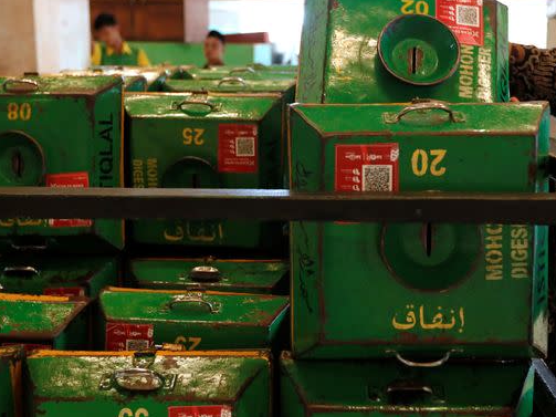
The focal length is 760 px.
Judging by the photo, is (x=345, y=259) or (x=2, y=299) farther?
(x=2, y=299)

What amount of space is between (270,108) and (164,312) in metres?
0.60

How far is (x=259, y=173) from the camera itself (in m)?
1.85

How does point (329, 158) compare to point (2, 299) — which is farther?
point (2, 299)

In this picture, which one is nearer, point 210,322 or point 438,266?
point 438,266

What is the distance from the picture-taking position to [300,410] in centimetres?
123

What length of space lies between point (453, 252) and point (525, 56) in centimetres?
94

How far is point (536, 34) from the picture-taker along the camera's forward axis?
15277 millimetres

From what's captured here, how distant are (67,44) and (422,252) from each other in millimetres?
4988

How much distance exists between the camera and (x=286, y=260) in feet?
5.98

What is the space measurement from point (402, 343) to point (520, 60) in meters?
1.05

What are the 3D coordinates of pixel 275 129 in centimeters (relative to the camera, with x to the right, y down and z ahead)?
(0, -19, 186)

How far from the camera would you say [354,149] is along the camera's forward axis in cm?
116

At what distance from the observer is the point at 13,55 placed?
17.2 feet

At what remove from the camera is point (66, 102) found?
175cm

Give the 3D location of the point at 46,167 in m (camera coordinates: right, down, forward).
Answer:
(-0.52, -0.09, 1.76)

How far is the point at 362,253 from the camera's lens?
47.4 inches

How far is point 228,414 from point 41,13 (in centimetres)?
463

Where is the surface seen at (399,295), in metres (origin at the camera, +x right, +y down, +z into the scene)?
(0.19, 0.14, 1.20)

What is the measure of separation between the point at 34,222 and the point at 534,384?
1.15m

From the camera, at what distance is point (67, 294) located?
170 centimetres
